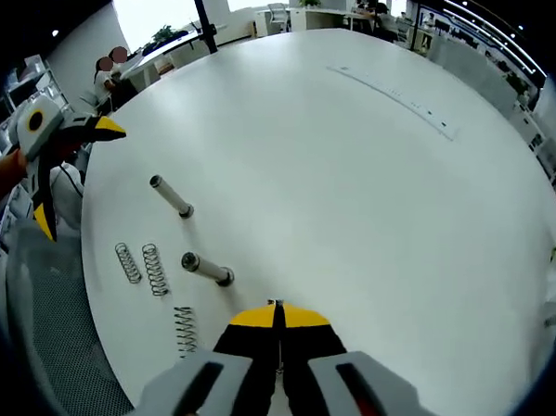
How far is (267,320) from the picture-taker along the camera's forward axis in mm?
87

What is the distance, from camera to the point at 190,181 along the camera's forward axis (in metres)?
0.210

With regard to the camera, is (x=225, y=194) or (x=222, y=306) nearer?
(x=222, y=306)

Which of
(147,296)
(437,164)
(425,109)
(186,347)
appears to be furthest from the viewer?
(425,109)

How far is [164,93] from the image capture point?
382 mm

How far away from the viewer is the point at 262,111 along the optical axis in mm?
260

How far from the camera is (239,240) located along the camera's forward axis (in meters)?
0.169

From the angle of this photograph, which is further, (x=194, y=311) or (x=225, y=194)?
(x=225, y=194)

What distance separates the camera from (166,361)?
0.116 m

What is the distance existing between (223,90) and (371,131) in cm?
27.8

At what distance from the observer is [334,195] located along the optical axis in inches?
7.09

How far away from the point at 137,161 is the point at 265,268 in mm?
268

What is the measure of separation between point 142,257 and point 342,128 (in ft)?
0.922

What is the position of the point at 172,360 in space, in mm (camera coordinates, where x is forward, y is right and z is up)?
(117, -97, -138)

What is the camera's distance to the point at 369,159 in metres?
0.197

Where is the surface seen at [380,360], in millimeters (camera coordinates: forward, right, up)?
(103, 81, -121)

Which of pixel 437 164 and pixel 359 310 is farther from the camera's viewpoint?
pixel 437 164

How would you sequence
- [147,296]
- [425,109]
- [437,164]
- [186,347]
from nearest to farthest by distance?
[186,347] → [147,296] → [437,164] → [425,109]

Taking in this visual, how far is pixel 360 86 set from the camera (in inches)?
11.13

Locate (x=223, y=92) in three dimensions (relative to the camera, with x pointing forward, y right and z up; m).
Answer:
(0.314, -0.104, 0.220)

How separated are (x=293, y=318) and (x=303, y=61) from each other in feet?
1.588

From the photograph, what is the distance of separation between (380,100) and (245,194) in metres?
0.268

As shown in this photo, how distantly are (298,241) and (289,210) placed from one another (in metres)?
0.030
